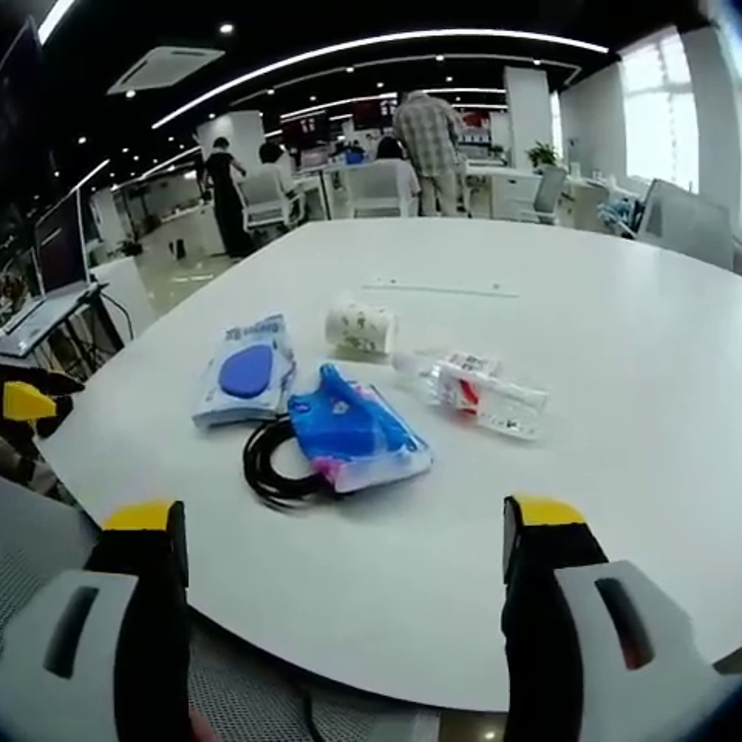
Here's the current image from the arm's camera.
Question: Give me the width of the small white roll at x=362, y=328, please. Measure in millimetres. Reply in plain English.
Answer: The real-world width of the small white roll at x=362, y=328 is close to 59 mm.

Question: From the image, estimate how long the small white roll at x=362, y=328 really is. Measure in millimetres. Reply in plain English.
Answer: The span of the small white roll at x=362, y=328 along its longest direction is 87 mm.

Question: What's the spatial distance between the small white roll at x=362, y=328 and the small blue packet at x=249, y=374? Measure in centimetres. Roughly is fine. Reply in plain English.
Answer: The 3D distance between the small white roll at x=362, y=328 and the small blue packet at x=249, y=374 comes to 16 cm.

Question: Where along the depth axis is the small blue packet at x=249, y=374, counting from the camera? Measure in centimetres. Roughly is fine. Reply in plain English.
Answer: From the lens, the small blue packet at x=249, y=374 is about 41 cm away.

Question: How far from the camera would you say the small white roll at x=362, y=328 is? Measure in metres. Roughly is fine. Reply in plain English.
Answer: The camera sees the small white roll at x=362, y=328 at a depth of 0.40 m.

